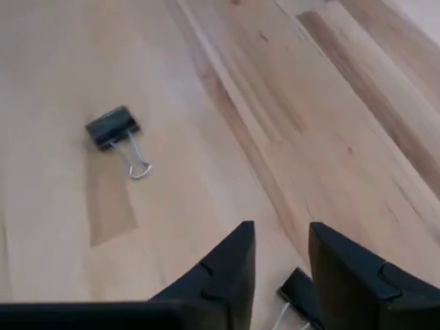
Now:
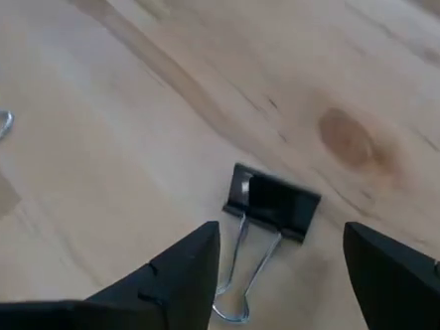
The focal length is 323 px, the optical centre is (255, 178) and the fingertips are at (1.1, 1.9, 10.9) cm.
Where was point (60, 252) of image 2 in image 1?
[153, 274]
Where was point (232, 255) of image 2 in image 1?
[271, 325]
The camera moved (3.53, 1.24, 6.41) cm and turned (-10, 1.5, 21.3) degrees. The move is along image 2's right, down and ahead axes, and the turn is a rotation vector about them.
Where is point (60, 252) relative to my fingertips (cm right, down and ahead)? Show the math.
Match in image 1: (153, 274)
Lens distortion: small
Without the rotation = (153, 274) rotated by (10, -1.5, -21.3) degrees = (179, 247)
Disparity in x = 179 - 60 = 119 px
Pixels from centre = 179 - 255 = -76 px
Depth = (focal length · move right - pixels from centre · move ahead) / disparity = (323 · 3.53 - (-76) · 6.41) / 119 = (1140.19 - (-487.16)) / 119 = 1627.35 / 119 = 13.7 cm
Right of the camera = (x - centre x) · depth / focal length = (60 - 255) · 13.7 / 323 = -8.3 cm
Down from the camera = (y - centre y) · depth / focal length = (252 - 178) · 13.7 / 323 = 3.1 cm
Offset = (right, down, depth) - fingertips = (-8.3, 3.1, 13.7) - (1.1, 1.9, 10.9) = (-9.4, 1.2, 2.8) cm
Between the fingers? no
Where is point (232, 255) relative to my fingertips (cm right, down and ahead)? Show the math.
Match in image 1: (271, 325)
Lens distortion: small
Without the rotation = (271, 325) rotated by (10, -1.5, -21.3) degrees = (301, 249)
Disparity in x = 301 - 232 = 69 px
Pixels from centre = 301 - 255 = 46 px
Depth = (focal length · move right - pixels from centre · move ahead) / disparity = (323 · 3.53 - 46 · 6.41) / 69 = (1140.19 - 294.86) / 69 = 845.33 / 69 = 12.3 cm
Right of the camera = (x - centre x) · depth / focal length = (232 - 255) · 12.3 / 323 = -0.9 cm
Down from the camera = (y - centre y) · depth / focal length = (255 - 178) · 12.3 / 323 = 2.9 cm
Offset = (right, down, depth) - fingertips = (-0.9, 2.9, 12.3) - (1.1, 1.9, 10.9) = (-2.0, 1.0, 1.4) cm
Between the fingers? maybe
